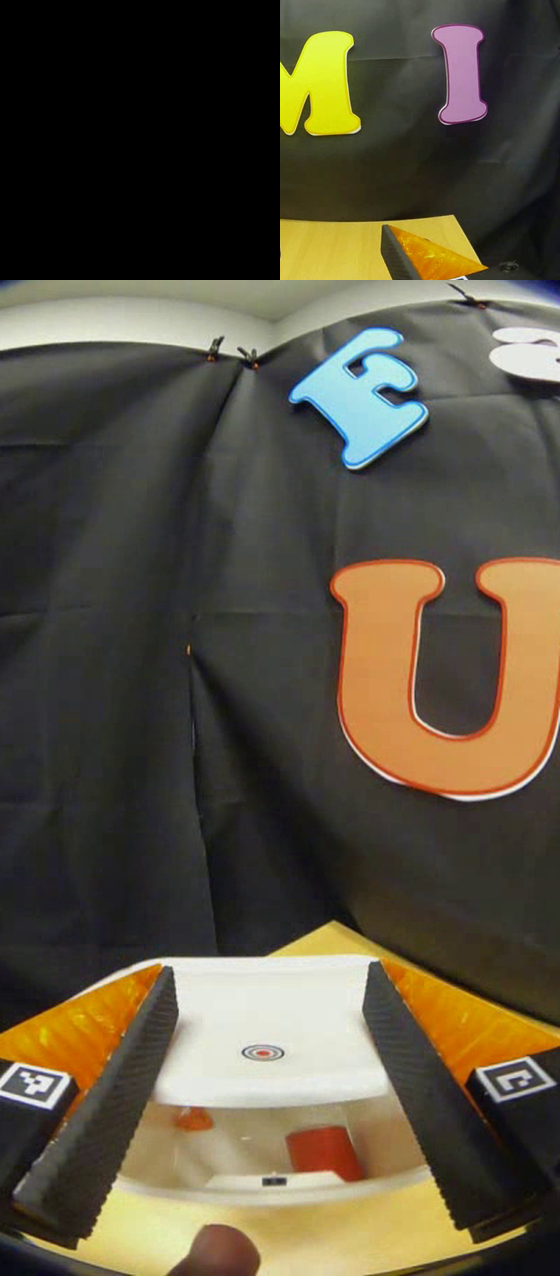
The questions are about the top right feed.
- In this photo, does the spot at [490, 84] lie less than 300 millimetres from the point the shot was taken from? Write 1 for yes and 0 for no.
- 0
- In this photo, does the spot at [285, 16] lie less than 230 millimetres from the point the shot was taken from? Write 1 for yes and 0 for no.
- 0
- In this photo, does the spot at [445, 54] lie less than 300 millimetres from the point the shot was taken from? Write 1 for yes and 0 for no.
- 0
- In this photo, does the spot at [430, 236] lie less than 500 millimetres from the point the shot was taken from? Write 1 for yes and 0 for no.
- 0
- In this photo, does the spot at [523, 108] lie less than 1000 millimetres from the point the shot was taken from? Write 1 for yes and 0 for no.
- 1
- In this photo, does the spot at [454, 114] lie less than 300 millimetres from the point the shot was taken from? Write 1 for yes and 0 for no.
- 0
